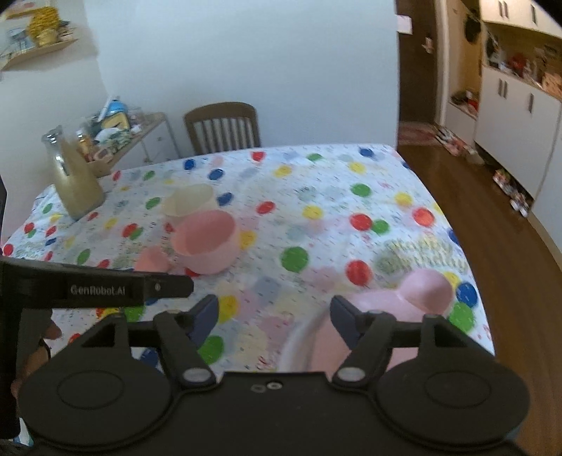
Input: Please verify whether the lens is less than 20 inches from the spot at pixel column 141, row 177.
Output: no
Input: 36 inches — is the spot at pixel column 456, row 77 closer than that to the camera?
Output: no
Input: I need the actual distance from the spot at pixel column 456, row 77 to the spot at pixel column 81, row 82, not the on-screen one. No need to be exact. Answer in a sentence.
Output: I'd say 132 inches.
Input: What depth does the camera see the spot at pixel column 155, row 108 at? No need to be exact. Tell me briefly.
Output: About 50 inches from the camera.
Input: Tell me how far into the scene the spot at pixel column 219, row 76 sits, measured from the camera. No need to be exact. Tell me briefly.
Output: Close to 45 inches.
